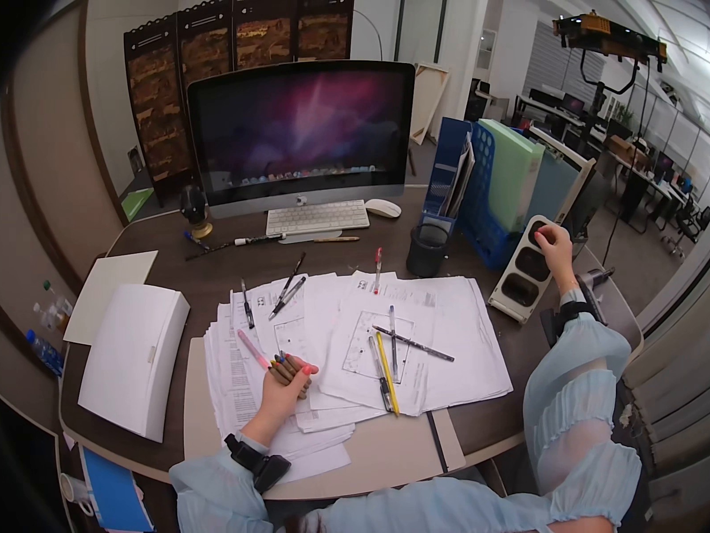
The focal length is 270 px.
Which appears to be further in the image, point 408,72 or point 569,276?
point 408,72

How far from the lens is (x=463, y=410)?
40.4 centimetres

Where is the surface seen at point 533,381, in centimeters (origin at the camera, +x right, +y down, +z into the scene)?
(28.6, 19.1, 34.6)

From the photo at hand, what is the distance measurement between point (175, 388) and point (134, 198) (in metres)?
2.712

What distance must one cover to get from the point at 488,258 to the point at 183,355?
76.4 cm

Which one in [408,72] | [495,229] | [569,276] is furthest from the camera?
[495,229]

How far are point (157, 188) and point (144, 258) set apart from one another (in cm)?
186.4

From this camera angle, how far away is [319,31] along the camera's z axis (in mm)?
1384

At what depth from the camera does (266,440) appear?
0.335 metres

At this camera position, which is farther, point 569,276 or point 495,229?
point 495,229

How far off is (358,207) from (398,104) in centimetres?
31.6

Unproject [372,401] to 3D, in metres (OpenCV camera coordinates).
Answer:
(0.026, 0.226, 0.416)

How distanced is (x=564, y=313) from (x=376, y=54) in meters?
4.387

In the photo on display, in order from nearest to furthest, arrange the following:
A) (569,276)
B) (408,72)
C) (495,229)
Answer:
(569,276)
(408,72)
(495,229)

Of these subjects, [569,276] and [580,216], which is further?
[580,216]

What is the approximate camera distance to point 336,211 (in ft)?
2.493

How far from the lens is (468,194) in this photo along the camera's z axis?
2.247 ft

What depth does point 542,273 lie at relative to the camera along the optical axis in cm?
48.5

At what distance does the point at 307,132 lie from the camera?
56.9 cm

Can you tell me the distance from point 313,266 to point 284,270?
0.233 ft

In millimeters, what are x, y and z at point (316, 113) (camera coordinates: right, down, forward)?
(-93, -340, 540)

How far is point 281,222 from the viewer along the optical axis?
72.9 centimetres

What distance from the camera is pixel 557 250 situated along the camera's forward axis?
1.321ft
